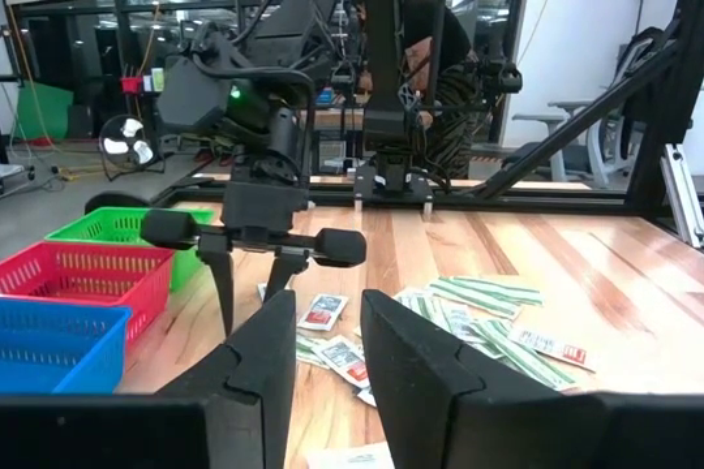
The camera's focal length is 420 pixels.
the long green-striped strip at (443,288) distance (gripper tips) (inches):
14.2
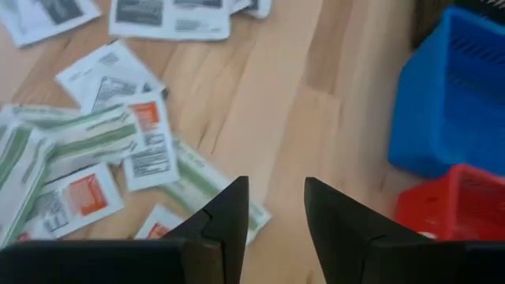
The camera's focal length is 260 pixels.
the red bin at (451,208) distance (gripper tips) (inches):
4.0
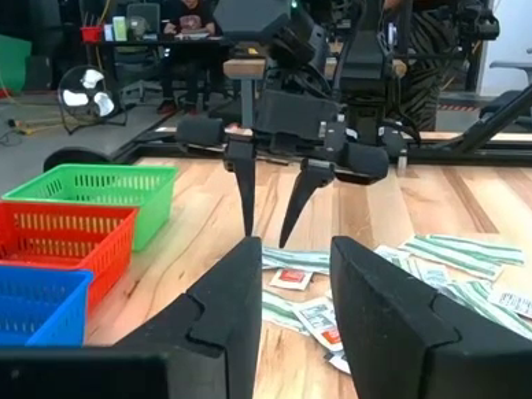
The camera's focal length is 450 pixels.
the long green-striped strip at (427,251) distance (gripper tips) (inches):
14.2
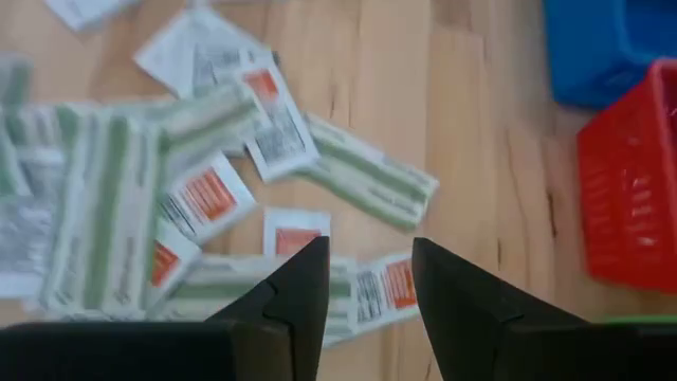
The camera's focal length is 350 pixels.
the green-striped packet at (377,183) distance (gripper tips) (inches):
3.1
